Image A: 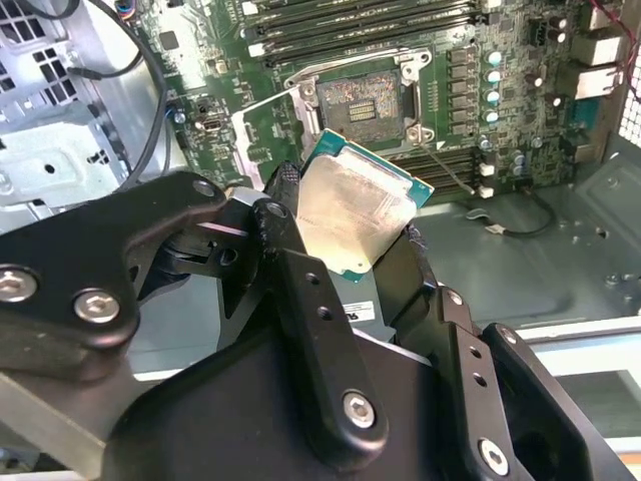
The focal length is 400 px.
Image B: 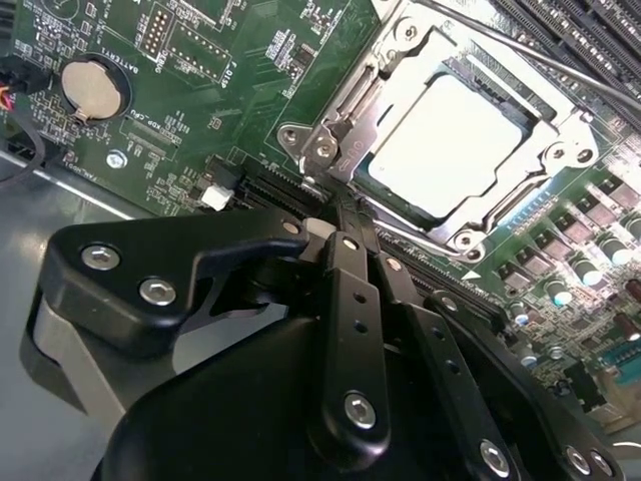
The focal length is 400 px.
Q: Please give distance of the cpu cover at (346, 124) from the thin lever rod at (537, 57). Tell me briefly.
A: Around 65 mm, point to point.
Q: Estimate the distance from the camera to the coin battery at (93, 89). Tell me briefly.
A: Somewhere near 135 mm.
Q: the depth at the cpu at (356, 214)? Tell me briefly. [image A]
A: About 143 mm from the camera.
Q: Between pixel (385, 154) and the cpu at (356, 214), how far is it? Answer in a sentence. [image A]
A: The distance is about 182 mm.
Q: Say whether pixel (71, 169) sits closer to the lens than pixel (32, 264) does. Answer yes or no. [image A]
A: No.
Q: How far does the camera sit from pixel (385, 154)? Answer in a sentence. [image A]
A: That's 311 mm.
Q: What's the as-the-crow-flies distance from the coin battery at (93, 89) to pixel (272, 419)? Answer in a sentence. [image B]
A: It's about 128 mm.
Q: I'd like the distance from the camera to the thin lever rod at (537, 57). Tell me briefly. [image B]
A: 126 mm or so.
